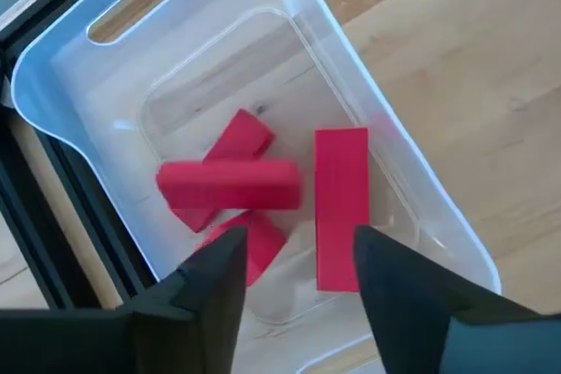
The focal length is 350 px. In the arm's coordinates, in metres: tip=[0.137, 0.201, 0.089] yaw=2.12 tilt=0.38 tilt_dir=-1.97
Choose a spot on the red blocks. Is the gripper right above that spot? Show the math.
Red blocks: pixel (250, 195)
Spot straight below the gripper: (328, 209)
Offset right in the picture ≈ -0.036 m
Offset up in the picture ≈ 0.009 m
Picture right, in the arm's axes = (cos(yaw), sin(yaw)) = (cos(2.12), sin(2.12)) = (-0.522, 0.853)
Picture up, in the arm's axes = (-sin(yaw), cos(yaw)) = (-0.853, -0.522)
Move = offset right × picture right + offset up × picture up = -0.036 × (-0.522, 0.853) + 0.009 × (-0.853, -0.522) = (0.011, -0.035) m
Goal = tip + move = (0.137, 0.201) + (0.011, -0.035) = (0.148, 0.166) m
Distance to move = √(0.011² + (-0.035)²) = 0.037 m
Lined up (within 0.02 m)? 0.037 ≥ 0.02, so no
